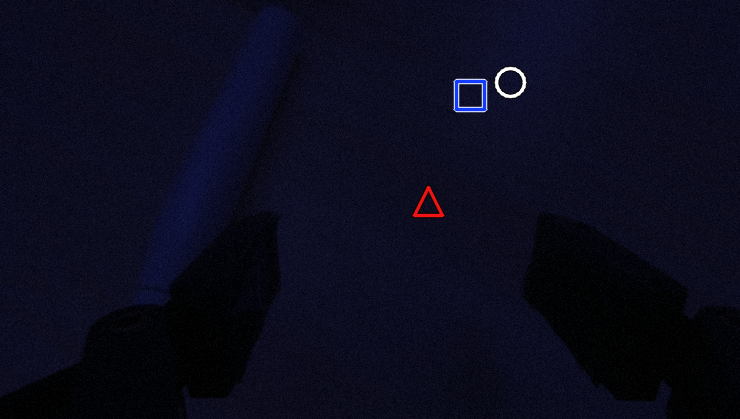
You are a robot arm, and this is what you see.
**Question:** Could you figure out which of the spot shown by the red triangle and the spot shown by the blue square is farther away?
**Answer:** spot shown by the blue square

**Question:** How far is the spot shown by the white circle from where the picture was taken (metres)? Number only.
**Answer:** 0.196

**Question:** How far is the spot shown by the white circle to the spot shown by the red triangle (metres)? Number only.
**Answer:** 0.087

